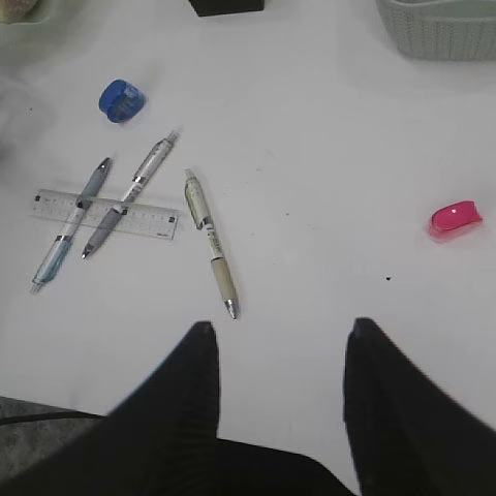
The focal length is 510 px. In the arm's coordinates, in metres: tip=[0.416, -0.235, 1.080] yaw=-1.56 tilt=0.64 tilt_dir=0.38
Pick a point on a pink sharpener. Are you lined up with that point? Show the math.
Pink sharpener: pixel (456, 219)
Where the gripper would land if lowered vertically: (369, 318)
Offset right in the image ≈ 0.069 m
Offset up in the image ≈ 0.072 m
Image right, in the arm's axes = (cos(yaw), sin(yaw)) = (cos(-1.56), sin(-1.56)) = (0.011, -1.000)
Image up, in the arm's axes = (-sin(yaw), cos(yaw)) = (1.000, 0.011)
Move = offset right × image right + offset up × image up = 0.069 × (0.011, -1.000) + 0.072 × (1.000, 0.011) = (0.073, -0.068) m
Target = tip + move = (0.416, -0.235) + (0.073, -0.068) = (0.489, -0.303) m
Distance to move = √(0.073² + (-0.068)²) = 0.100 m
Lined up (within 0.02 m)? 0.100 ≥ 0.02, so no
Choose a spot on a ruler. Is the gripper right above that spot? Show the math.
Ruler: pixel (106, 214)
Where the gripper would land if lowered vertically: (369, 318)
Offset right in the image ≈ -0.244 m
Offset up in the image ≈ 0.101 m
Image right, in the arm's axes = (cos(yaw), sin(yaw)) = (cos(-1.56), sin(-1.56)) = (0.011, -1.000)
Image up, in the arm's axes = (-sin(yaw), cos(yaw)) = (1.000, 0.011)
Move = offset right × image right + offset up × image up = -0.244 × (0.011, -1.000) + 0.101 × (1.000, 0.011) = (0.098, 0.245) m
Target = tip + move = (0.416, -0.235) + (0.098, 0.245) = (0.514, 0.010) m
Distance to move = √(0.098² + 0.245²) = 0.264 m
Lined up (within 0.02 m)? 0.264 ≥ 0.02, so no
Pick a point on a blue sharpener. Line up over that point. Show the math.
Blue sharpener: pixel (121, 100)
Where the gripper would land if lowered vertically: (369, 318)
Offset right in the image ≈ -0.228 m
Offset up in the image ≈ 0.209 m
Image right, in the arm's axes = (cos(yaw), sin(yaw)) = (cos(-1.56), sin(-1.56)) = (0.011, -1.000)
Image up, in the arm's axes = (-sin(yaw), cos(yaw)) = (1.000, 0.011)
Move = offset right × image right + offset up × image up = -0.228 × (0.011, -1.000) + 0.209 × (1.000, 0.011) = (0.206, 0.230) m
Target = tip + move = (0.416, -0.235) + (0.206, 0.230) = (0.622, -0.005) m
Distance to move = √(0.206² + 0.230²) = 0.309 m
Lined up to begin with (within 0.02 m)? 0.309 ≥ 0.02, so no
